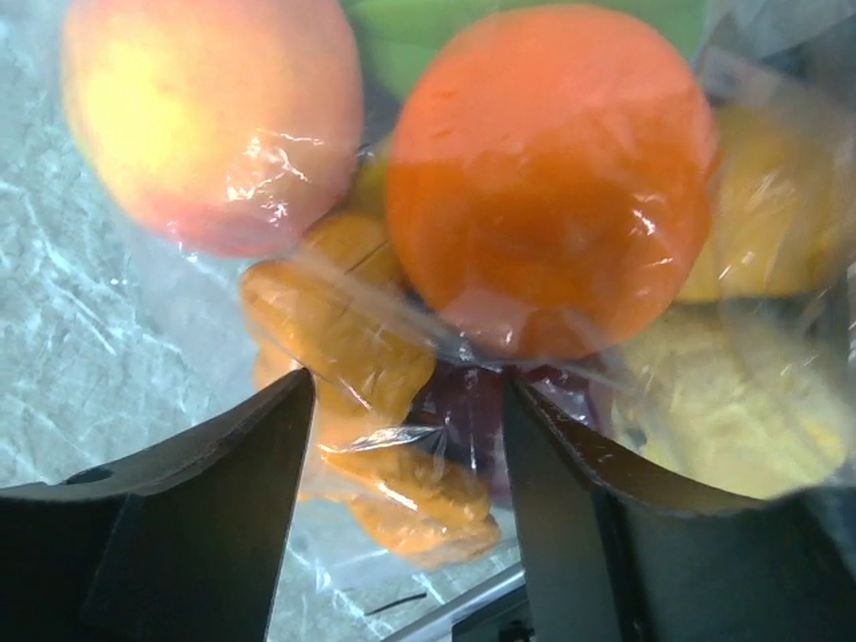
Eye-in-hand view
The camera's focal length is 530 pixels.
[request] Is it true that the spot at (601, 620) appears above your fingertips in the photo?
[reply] no
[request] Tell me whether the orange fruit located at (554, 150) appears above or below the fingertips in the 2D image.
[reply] above
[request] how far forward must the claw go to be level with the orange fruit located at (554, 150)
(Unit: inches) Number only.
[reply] 1.6
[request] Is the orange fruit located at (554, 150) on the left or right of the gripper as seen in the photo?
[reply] right
